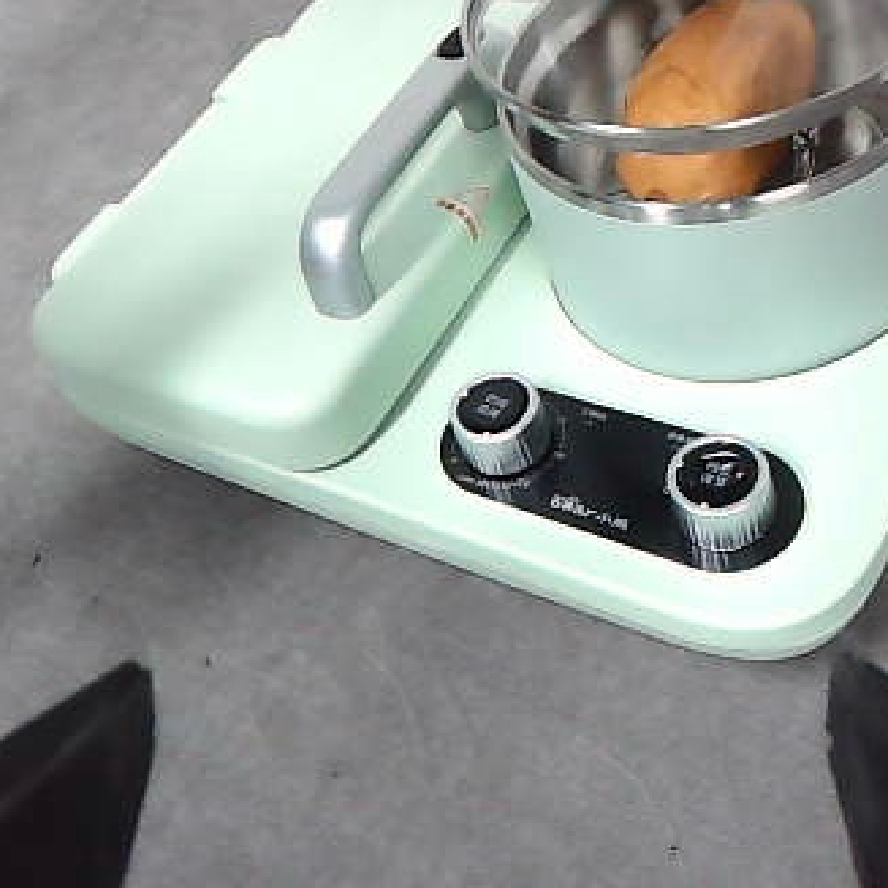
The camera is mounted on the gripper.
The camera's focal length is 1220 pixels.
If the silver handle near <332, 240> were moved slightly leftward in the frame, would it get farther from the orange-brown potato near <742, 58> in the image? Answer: Yes.
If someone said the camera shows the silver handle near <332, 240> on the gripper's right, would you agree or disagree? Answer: Disagree.
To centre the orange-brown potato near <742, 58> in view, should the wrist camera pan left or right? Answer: Right.
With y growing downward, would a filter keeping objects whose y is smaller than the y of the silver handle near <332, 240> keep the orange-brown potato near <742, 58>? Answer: Yes.
